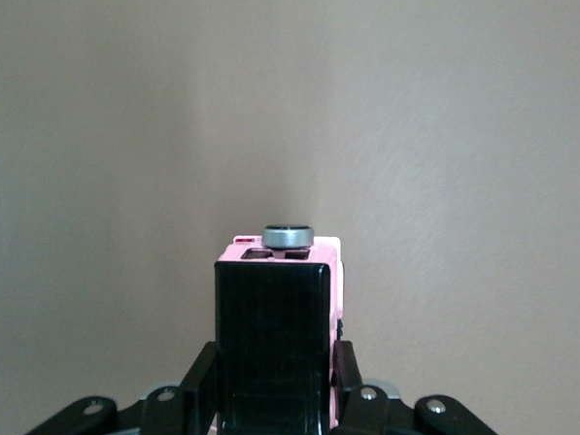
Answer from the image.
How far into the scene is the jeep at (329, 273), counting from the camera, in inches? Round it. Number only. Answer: 5
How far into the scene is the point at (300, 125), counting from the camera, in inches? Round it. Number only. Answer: 9
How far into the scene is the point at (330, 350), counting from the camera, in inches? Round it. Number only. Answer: 6
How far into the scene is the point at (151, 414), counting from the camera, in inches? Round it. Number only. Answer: 4
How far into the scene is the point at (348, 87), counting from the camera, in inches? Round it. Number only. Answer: 9
